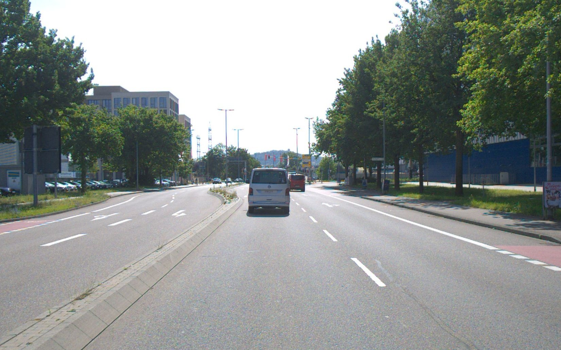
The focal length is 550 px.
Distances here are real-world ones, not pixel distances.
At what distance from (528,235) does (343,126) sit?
44438 millimetres

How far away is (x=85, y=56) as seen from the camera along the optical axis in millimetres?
37503

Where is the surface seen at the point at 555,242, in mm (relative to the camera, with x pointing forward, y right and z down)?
(13620, 6844, 1604)

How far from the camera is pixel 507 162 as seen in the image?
2527 inches

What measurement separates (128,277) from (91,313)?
2003 millimetres

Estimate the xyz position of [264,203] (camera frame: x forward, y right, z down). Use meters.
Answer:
(23.23, -0.69, 1.17)

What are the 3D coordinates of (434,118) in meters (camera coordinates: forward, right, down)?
(40.65, 11.37, -3.98)

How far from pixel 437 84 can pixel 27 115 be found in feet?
86.8

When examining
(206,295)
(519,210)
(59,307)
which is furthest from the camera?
(519,210)

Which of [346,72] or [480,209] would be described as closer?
[480,209]

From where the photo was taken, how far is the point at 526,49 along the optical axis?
18.0 meters

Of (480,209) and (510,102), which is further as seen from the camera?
(510,102)

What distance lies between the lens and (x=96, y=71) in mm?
41083

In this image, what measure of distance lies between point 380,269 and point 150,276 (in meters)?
3.99

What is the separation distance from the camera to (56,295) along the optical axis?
747 centimetres

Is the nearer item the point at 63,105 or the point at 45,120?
the point at 63,105

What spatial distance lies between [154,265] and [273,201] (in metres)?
14.7

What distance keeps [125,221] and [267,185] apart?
19.5 ft

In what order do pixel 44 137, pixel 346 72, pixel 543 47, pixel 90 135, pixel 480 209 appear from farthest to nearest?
pixel 346 72
pixel 90 135
pixel 44 137
pixel 480 209
pixel 543 47

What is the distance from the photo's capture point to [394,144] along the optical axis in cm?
4910

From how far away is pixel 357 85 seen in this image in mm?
57032

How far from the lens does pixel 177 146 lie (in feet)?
258

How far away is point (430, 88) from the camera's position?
36172 millimetres
